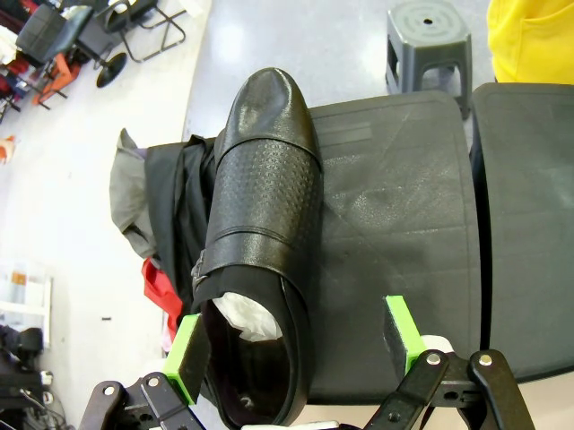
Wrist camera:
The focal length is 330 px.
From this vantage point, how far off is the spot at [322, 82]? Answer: roughly 160.9 centimetres
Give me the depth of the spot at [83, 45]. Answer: roughly 199.5 centimetres
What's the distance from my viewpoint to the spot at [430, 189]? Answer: roughly 23.3 centimetres
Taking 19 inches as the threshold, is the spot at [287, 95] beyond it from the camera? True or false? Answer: false
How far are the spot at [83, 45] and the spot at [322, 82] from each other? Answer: roughly 199.8 centimetres
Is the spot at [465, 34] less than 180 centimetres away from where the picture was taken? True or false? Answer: true
